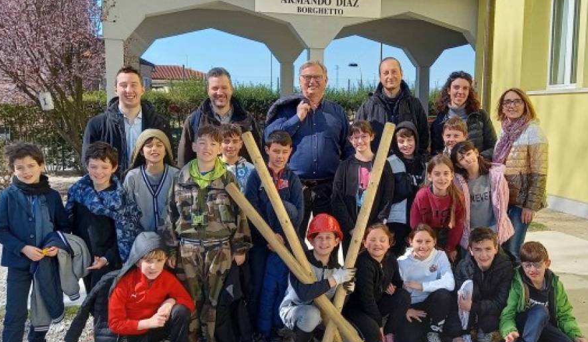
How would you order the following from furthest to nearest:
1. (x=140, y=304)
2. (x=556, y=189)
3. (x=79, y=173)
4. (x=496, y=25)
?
(x=79, y=173) → (x=496, y=25) → (x=556, y=189) → (x=140, y=304)

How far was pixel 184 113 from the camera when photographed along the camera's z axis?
1396 cm

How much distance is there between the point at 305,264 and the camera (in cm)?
334

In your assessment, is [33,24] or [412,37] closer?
[33,24]

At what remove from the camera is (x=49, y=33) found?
9880 mm

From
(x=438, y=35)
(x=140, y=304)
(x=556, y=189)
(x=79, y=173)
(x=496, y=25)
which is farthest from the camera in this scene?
(x=438, y=35)

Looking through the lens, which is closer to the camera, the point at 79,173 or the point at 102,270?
the point at 102,270

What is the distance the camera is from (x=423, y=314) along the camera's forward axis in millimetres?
3598

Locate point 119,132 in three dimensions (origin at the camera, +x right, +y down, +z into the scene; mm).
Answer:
(-1267, -281, 3928)

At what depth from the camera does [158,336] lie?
327cm

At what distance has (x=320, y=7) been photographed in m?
10.8

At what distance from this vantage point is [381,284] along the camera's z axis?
11.7 ft

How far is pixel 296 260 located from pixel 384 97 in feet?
5.75

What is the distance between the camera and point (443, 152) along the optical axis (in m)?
4.31

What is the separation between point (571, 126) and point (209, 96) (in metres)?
6.33

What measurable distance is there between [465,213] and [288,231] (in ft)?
4.54

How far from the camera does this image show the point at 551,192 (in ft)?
28.8

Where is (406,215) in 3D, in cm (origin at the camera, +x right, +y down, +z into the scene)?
(86, 34, 408)

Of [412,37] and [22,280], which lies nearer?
[22,280]

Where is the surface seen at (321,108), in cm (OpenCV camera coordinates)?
(21, -49, 422)

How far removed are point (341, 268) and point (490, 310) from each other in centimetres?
107

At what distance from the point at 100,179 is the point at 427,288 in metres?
2.25

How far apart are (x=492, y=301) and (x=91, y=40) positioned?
9534mm
